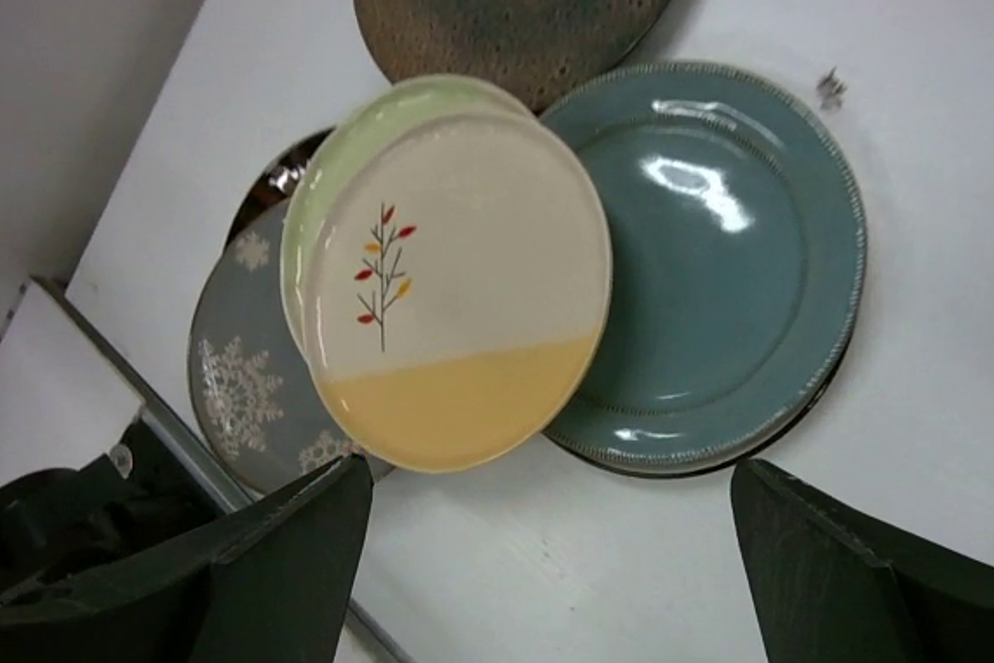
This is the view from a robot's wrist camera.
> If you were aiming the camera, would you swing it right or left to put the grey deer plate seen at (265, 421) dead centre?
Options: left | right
left
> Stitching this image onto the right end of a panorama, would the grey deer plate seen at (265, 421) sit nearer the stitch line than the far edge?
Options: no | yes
yes
